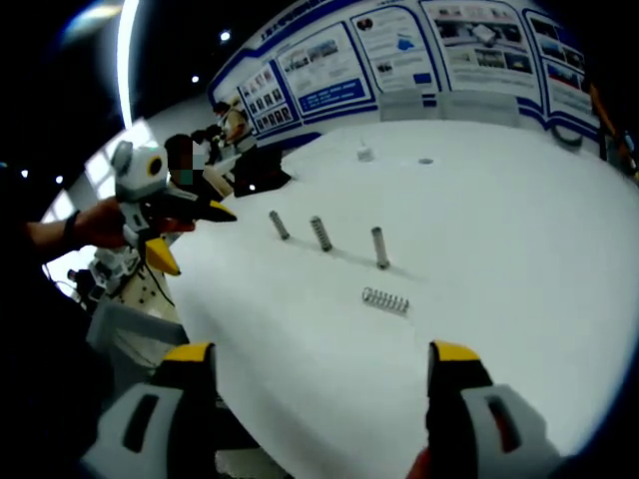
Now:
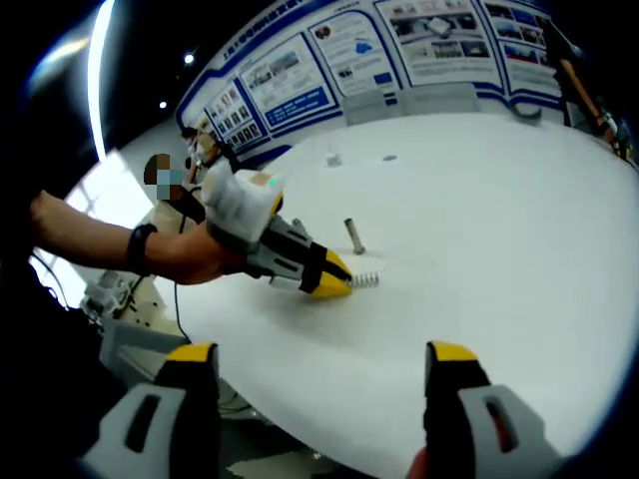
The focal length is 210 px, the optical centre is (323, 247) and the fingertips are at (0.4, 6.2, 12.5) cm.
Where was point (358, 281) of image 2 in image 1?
[377, 300]
